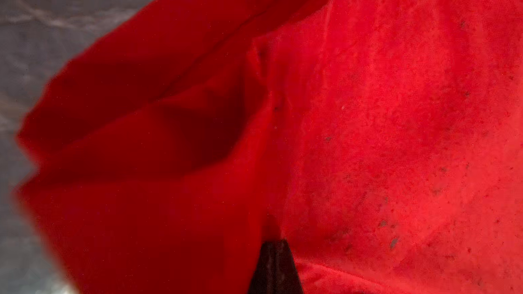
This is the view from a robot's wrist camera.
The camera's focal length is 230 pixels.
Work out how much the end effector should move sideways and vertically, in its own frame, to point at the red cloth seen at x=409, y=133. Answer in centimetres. It's 6.5 centimetres to the right and 3.6 centimetres up in the gripper's frame.
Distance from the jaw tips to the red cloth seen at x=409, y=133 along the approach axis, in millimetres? 32 millimetres forward.
